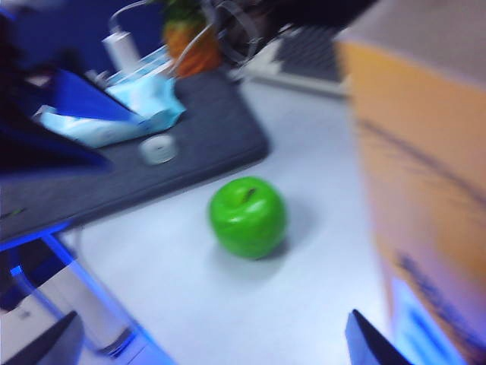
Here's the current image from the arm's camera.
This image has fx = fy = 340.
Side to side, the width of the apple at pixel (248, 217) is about 8.2 cm.
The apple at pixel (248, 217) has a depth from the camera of 32.3 cm.
